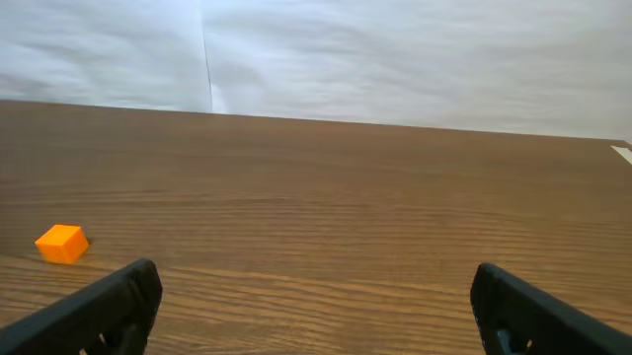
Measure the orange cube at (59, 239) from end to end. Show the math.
True size ≈ 4.1 cm
Opposite edges: (50, 229), (77, 260)
Size in pixels = √((77 - 50)² + (260 - 229)²) = 41 px
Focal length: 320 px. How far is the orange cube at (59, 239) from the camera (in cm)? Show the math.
Distance from the camera = focal length × true size / size in pixels = 320 × 4.1 / 41 = 32.0 cm
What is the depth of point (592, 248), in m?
0.362
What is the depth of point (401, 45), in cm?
54.4
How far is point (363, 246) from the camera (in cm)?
35.0
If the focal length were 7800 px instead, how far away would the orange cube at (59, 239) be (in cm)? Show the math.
Distance from the camera = focal length × true size / size in pixels = 7800 × 4.1 / 41 = 780.0 cm
